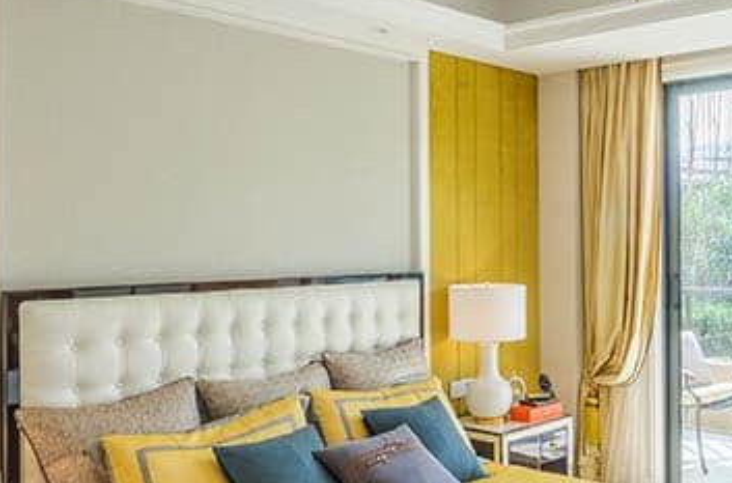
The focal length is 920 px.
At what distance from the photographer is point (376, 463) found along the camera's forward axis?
10.5 feet

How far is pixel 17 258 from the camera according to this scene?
11.3 feet

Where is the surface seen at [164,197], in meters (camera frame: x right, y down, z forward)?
(-0.74, -0.15, 3.81)

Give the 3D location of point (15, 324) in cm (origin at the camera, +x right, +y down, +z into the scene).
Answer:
(-112, 29, 335)

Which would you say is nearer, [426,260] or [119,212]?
[119,212]

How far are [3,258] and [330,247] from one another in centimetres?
137

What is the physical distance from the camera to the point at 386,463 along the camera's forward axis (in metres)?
3.21

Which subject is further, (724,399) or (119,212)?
(724,399)

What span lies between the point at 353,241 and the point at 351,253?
0.20 feet

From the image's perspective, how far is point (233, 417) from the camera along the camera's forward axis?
11.5ft

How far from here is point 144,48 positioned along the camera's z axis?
12.4 ft

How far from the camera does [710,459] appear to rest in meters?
4.83

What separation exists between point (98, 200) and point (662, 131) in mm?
2864

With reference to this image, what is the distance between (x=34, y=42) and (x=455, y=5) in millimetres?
1930

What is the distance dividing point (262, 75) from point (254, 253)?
0.74 meters

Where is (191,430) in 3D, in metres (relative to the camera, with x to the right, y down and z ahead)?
(-0.60, 0.67, 3.40)

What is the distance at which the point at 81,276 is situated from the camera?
3598mm

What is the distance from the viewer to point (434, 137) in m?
4.76

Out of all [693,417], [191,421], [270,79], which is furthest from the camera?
[693,417]

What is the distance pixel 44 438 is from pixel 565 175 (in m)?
3.18

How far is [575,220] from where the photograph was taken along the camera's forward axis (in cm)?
523

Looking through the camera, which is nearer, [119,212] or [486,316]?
[119,212]

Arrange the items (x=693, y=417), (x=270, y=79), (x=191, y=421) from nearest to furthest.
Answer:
(x=191, y=421)
(x=270, y=79)
(x=693, y=417)
